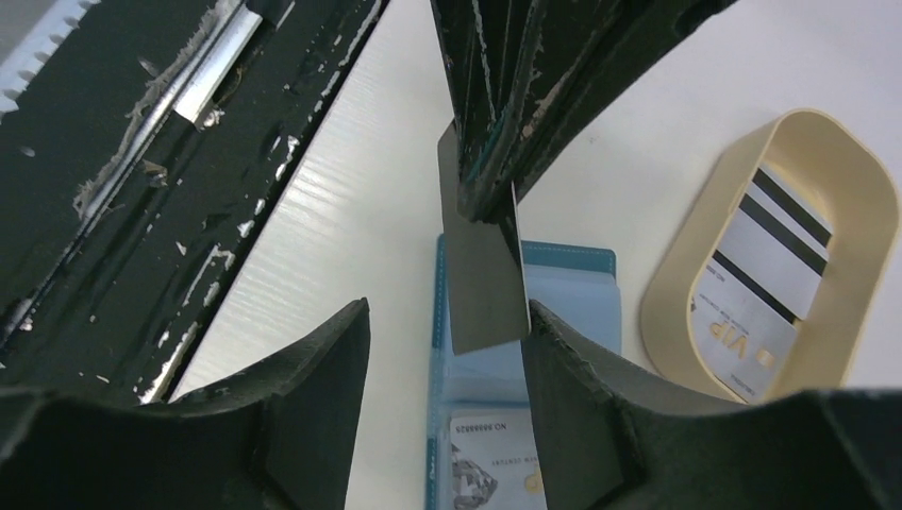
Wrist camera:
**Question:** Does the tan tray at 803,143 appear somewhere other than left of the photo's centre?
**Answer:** yes

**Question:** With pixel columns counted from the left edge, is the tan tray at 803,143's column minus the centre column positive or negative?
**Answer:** positive

